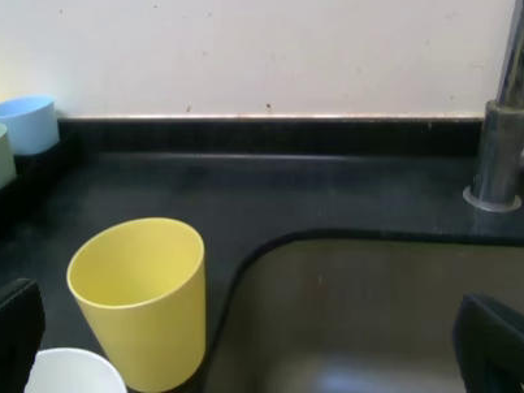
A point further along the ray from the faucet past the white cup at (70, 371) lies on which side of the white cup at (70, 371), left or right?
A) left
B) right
A
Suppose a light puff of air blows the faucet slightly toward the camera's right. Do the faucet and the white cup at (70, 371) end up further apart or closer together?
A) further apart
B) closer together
A
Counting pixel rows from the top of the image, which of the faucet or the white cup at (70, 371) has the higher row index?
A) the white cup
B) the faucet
A
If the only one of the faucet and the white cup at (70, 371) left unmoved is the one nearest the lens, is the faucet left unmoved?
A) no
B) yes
A
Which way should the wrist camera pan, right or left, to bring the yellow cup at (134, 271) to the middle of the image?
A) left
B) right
A
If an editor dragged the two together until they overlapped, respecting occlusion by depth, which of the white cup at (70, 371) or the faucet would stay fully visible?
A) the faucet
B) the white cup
B
